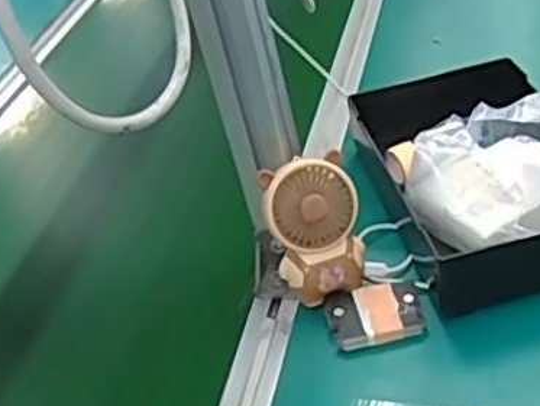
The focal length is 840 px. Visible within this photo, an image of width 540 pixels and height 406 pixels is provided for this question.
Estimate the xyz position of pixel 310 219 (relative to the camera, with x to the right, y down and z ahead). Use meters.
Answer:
(0.030, 0.013, 0.614)

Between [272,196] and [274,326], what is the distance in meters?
0.10

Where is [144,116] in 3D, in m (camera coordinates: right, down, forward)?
(-0.055, -0.038, 0.378)

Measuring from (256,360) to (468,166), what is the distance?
210 mm

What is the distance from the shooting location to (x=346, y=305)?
24.45 inches

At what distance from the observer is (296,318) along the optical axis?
0.64 metres

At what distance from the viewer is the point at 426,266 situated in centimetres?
64.3

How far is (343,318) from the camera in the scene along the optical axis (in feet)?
2.00

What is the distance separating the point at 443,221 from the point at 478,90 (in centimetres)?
17.5

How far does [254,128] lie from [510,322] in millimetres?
234

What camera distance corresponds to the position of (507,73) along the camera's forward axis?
0.76 meters

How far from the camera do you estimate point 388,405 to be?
1.803 feet

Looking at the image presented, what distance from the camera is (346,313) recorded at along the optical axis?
61.1 cm

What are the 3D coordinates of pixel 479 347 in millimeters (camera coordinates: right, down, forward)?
(147, 101, 578)

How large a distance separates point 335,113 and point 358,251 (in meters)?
0.23

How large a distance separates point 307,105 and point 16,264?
0.65 meters

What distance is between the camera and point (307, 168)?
0.61 meters

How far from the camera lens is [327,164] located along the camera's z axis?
0.61 metres
